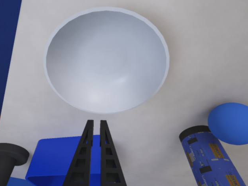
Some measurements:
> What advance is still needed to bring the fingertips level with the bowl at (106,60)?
10.7 cm.
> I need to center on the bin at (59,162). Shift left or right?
Left.
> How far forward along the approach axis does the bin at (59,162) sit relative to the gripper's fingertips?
6.2 cm.
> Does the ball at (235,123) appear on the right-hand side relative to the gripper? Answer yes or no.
Yes.
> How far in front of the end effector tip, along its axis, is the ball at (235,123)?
5.9 cm.
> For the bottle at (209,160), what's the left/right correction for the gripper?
Right by 18.6 cm.
